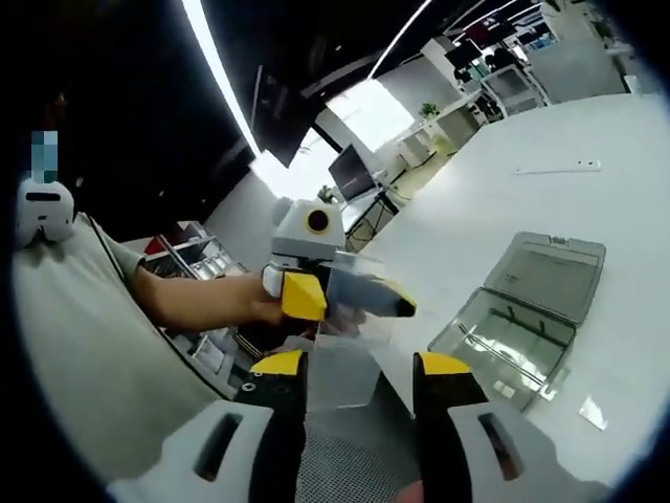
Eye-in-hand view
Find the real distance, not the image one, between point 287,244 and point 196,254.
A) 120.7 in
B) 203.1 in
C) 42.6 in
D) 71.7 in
A)
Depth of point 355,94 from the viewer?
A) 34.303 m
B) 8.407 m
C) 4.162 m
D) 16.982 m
C)
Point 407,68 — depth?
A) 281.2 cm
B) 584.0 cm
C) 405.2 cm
C)
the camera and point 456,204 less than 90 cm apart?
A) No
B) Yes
B)
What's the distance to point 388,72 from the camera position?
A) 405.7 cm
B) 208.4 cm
A)
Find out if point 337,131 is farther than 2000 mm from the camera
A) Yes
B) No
A)
